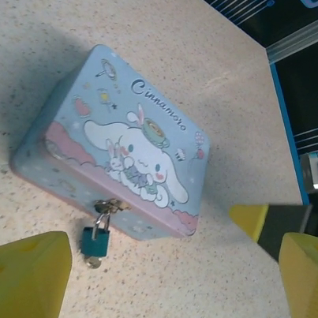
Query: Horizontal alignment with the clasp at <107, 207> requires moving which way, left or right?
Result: left
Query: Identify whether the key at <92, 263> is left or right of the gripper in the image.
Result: left
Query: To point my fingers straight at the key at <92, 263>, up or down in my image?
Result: down
